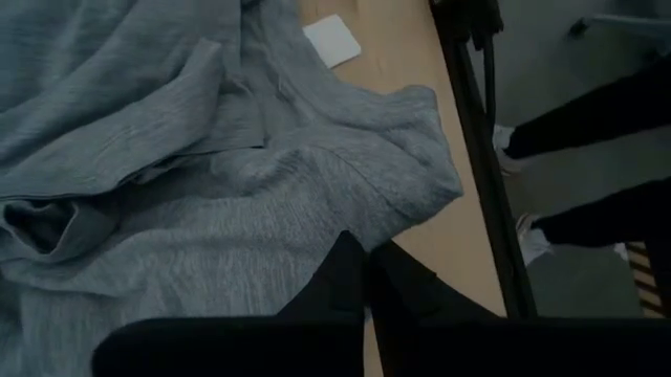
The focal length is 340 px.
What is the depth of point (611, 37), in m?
1.415
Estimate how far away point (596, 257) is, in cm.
119.6
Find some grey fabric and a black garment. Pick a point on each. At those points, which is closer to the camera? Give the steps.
Grey fabric: pixel (166, 184), depth: about 17.9 cm
Black garment: pixel (623, 109), depth: about 70.5 cm
Comparison: 17.9 < 70.5
Closer: grey fabric
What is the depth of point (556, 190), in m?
1.226
